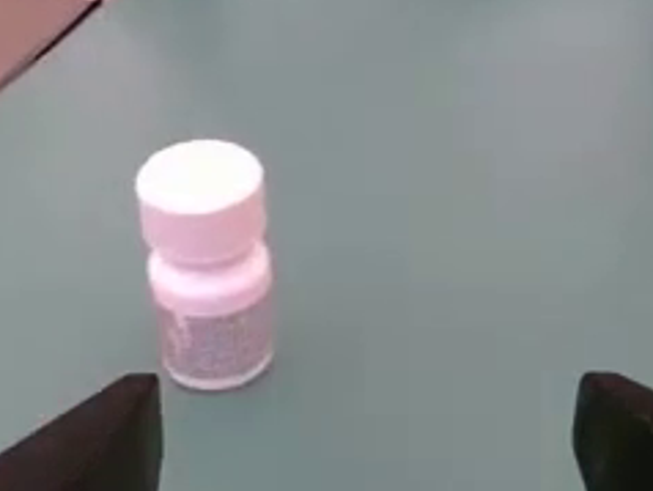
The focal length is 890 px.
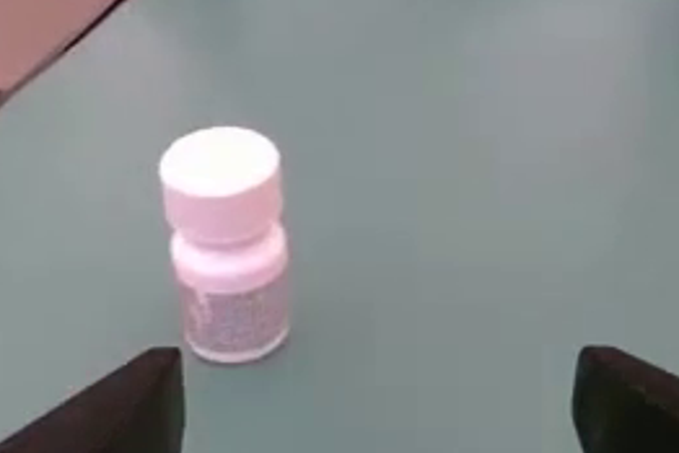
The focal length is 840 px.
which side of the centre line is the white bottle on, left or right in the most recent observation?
Left

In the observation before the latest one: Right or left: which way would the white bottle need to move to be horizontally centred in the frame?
Right

